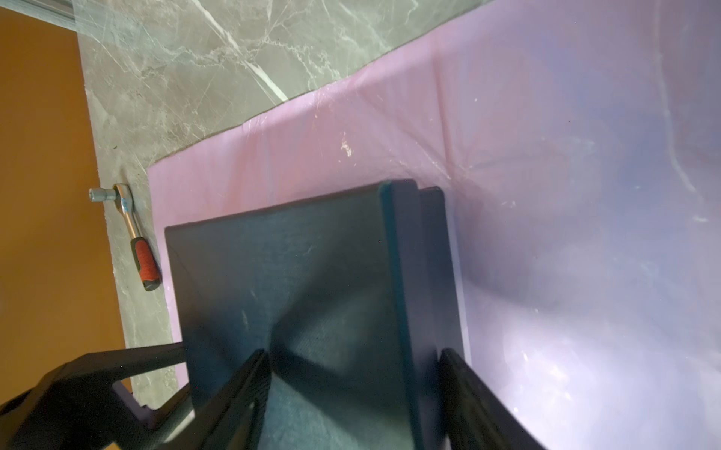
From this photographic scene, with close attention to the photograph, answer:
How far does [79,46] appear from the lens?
43.5 cm

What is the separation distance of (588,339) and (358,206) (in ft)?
0.372

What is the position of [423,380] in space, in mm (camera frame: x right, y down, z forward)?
(20, 42, 70)

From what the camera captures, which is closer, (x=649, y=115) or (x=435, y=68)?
(x=649, y=115)

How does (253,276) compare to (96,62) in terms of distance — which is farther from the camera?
(96,62)

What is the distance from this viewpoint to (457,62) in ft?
0.391

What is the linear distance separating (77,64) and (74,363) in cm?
53.8

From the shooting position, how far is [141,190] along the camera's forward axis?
32.9 centimetres

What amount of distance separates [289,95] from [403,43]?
84mm

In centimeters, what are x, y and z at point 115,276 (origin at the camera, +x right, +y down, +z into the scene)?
(-39.7, 9.2, 42.3)

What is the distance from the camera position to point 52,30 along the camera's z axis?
1.359 ft

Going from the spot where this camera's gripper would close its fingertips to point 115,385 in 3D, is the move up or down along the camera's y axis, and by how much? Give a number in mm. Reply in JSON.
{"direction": "down", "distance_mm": 34}

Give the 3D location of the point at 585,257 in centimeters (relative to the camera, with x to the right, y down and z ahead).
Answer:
(9.4, 1.5, 10.2)

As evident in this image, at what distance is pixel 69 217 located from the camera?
40.7 cm

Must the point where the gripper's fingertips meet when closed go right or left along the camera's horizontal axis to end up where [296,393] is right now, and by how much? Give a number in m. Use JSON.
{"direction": "left", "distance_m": 0.019}

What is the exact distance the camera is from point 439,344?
0.103 meters

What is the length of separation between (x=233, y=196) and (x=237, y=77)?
0.300 ft

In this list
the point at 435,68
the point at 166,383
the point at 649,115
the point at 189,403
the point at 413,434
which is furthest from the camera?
the point at 166,383

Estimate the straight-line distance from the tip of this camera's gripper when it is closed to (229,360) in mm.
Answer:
56

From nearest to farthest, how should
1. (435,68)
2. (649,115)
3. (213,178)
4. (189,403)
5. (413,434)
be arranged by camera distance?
(413,434), (649,115), (435,68), (189,403), (213,178)

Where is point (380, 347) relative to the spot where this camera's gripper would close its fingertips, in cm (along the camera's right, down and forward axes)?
(0.9, -1.7, -2.5)

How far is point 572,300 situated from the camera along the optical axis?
10.5 centimetres

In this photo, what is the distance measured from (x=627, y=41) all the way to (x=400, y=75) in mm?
85

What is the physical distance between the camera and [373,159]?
0.484ft

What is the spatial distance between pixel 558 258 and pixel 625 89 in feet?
0.206

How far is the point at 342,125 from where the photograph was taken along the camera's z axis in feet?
0.513
